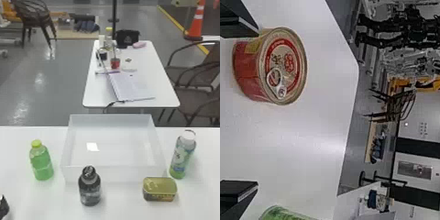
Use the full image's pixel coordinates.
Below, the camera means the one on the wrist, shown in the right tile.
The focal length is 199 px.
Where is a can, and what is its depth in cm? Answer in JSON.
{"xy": [269, 66], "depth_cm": 18.6}
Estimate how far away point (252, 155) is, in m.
0.228
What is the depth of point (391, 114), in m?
3.688
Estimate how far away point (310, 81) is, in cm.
32.7
